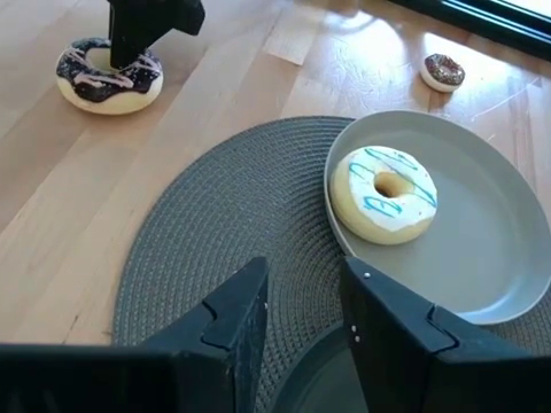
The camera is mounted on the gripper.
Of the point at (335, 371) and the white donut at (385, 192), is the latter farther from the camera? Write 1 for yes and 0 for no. 1
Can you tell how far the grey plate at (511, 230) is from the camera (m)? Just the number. 0.332
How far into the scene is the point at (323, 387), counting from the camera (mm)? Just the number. 225
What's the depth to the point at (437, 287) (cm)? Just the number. 28.7
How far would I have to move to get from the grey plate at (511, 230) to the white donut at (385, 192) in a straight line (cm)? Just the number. 12.9
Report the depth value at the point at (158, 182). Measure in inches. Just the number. 11.2
